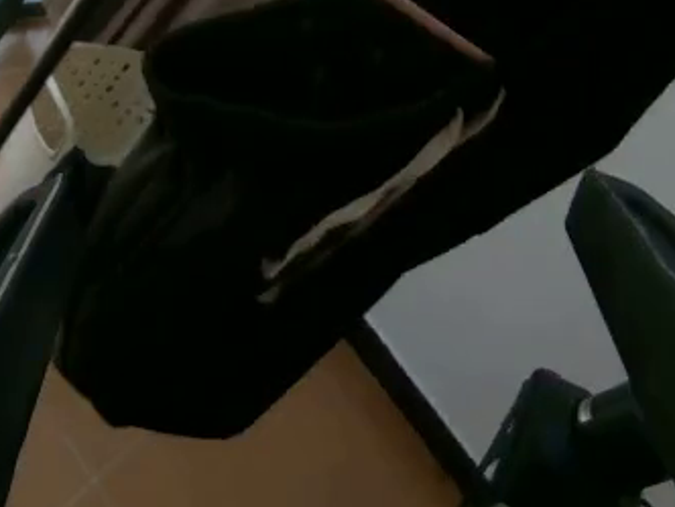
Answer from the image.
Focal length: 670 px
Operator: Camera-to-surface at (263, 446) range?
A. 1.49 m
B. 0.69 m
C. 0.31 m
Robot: A
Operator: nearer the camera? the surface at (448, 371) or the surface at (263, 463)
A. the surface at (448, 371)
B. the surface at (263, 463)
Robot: B
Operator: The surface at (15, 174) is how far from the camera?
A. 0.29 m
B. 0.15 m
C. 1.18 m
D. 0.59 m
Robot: C
